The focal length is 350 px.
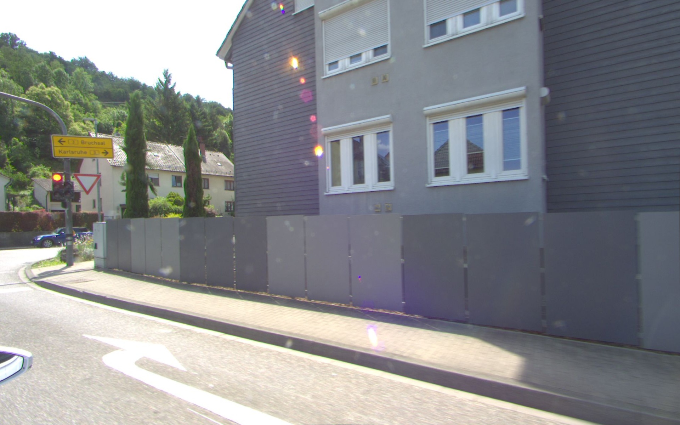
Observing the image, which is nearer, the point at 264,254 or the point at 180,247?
the point at 264,254

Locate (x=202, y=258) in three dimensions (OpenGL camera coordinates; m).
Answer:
(-3.01, -0.82, -7.56)

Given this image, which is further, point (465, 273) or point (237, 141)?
point (237, 141)

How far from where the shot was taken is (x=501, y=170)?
20.3ft

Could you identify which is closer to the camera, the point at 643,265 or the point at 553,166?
the point at 643,265

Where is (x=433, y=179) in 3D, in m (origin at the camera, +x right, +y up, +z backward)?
(1.83, 0.75, -6.85)

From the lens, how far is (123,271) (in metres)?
9.55

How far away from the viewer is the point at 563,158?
661cm

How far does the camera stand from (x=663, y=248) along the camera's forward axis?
363cm

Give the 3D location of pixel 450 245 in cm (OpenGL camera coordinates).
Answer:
(152, -35, -478)

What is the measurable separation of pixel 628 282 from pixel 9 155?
71388 mm

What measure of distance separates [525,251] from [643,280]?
1.15 m

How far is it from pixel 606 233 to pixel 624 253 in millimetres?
261

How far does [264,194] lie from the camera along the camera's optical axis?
36.1 feet

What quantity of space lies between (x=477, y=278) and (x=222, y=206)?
45226 mm

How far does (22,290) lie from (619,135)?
1269cm

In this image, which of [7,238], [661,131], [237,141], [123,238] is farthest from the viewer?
[7,238]

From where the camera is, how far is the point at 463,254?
467 cm

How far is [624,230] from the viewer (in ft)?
12.5

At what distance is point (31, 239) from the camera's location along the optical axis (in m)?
26.6

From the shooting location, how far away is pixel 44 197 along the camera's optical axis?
45.2m

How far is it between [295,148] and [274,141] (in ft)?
2.94

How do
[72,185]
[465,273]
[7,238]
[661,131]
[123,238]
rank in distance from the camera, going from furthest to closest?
[72,185] > [7,238] > [123,238] > [661,131] > [465,273]
